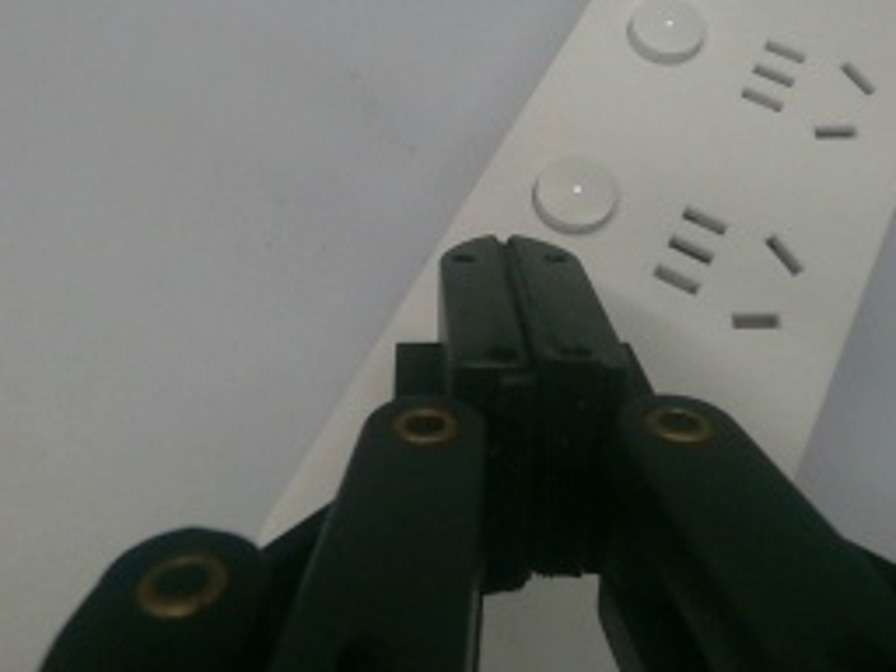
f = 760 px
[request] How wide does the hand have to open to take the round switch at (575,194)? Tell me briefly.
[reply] It's about 16 mm across.
